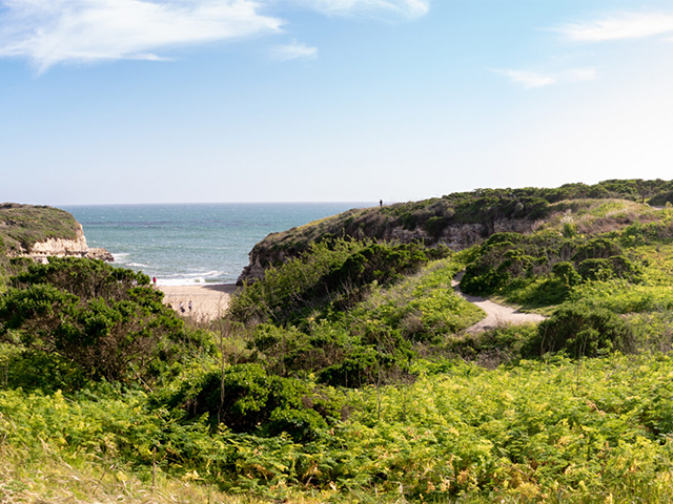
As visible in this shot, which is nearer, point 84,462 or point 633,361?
point 84,462

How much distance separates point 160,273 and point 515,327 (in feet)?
174

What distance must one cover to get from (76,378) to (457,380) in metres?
5.94

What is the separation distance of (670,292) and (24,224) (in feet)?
211

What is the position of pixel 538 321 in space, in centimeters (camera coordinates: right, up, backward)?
(492, -170, -1135)

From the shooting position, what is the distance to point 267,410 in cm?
577

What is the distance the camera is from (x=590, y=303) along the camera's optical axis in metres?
11.7

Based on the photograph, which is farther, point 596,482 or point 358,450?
point 358,450

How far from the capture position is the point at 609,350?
28.1ft

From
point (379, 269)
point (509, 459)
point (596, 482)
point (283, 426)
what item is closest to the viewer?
point (596, 482)

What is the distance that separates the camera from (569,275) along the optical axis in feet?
45.7

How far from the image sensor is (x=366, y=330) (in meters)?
11.9

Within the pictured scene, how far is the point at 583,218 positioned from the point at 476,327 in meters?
15.4

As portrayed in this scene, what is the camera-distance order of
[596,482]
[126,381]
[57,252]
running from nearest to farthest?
1. [596,482]
2. [126,381]
3. [57,252]

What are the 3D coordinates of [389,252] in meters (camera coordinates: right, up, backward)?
(2.11, -0.02, -18.53)

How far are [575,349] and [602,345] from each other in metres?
0.48

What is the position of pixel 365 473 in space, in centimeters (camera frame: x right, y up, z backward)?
(28, -212, -447)

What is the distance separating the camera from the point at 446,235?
122 feet

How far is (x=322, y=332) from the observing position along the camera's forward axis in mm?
11570

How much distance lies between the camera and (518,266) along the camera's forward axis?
53.1 feet

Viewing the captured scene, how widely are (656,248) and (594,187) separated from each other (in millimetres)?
22690

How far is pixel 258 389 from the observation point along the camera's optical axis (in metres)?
5.82

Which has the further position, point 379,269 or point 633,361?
point 379,269
